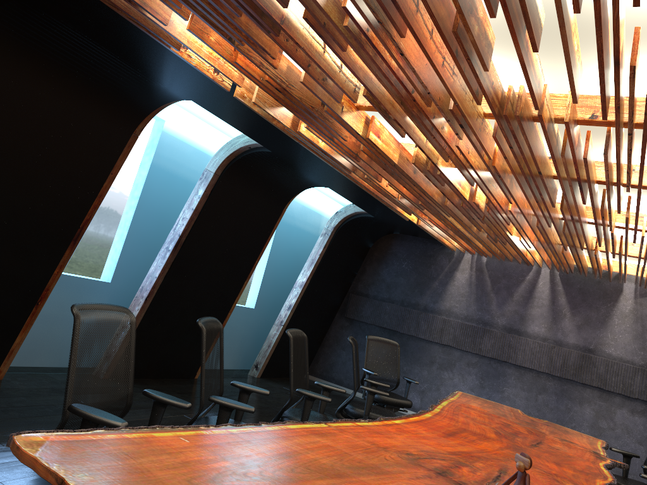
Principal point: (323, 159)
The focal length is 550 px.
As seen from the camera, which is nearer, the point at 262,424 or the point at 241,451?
the point at 241,451

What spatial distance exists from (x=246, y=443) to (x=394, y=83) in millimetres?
2157

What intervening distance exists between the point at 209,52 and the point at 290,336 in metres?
2.44

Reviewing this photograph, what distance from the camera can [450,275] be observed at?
10.0 metres

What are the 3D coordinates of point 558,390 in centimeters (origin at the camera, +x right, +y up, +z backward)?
(368, -362, -868)

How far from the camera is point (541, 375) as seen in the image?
885cm

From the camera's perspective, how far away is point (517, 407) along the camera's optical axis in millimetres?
8857

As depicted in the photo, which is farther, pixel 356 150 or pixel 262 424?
pixel 356 150

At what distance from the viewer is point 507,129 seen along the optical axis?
150 inches

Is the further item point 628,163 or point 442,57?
point 628,163

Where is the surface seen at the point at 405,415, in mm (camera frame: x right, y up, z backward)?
(668, -2079, -4489)

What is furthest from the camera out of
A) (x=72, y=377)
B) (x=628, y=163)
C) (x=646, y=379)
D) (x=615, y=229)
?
(x=646, y=379)

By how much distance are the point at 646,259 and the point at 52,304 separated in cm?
695

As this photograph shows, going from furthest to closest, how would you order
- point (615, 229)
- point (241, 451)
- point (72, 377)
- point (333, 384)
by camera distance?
1. point (333, 384)
2. point (615, 229)
3. point (72, 377)
4. point (241, 451)

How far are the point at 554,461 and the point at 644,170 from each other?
2.43 meters

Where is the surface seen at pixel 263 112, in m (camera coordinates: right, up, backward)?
(-0.52, 0.41, -4.85)

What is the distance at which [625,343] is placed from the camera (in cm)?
848

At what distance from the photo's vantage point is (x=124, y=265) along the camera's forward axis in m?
7.21

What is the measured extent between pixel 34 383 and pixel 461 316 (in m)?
6.74

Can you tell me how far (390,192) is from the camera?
6.58m

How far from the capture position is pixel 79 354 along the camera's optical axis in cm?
272

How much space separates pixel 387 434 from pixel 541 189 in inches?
99.3

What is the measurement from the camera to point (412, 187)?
6055mm
